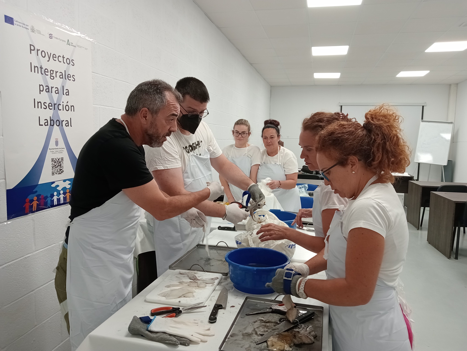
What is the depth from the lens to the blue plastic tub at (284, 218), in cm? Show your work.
Edge pixels: (269, 210), (295, 218)
Actual size parallel to the image plane ≈ 20.1 cm
Size in the image = √((295 - 269)² + (218 - 210)²) = 27 px
Focal length ≈ 310 px
Distance = focal length · actual size / size in the image = 310 · 20.1 / 27 = 230.8 cm
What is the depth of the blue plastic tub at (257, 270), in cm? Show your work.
Edge pixels: (225, 260), (289, 260)
Actual size parallel to the image plane ≈ 27.9 cm
Size in the image = 289 - 225 = 64 px
Distance = focal length · actual size / size in the image = 310 · 27.9 / 64 = 135.1 cm
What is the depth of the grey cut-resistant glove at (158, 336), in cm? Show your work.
Edge pixels: (131, 319), (188, 345)
Actual size parallel to the image plane ≈ 20.5 cm
Size in the image = √((188 - 131)² + (345 - 319)²) = 63 px
Distance = focal length · actual size / size in the image = 310 · 20.5 / 63 = 100.9 cm
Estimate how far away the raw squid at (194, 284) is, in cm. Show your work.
Edge pixels: (178, 283), (206, 284)
Actual size parallel to the image plane ≈ 12.6 cm
Size in the image = √((206 - 178)² + (284 - 283)²) = 28 px
Distance = focal length · actual size / size in the image = 310 · 12.6 / 28 = 139.5 cm
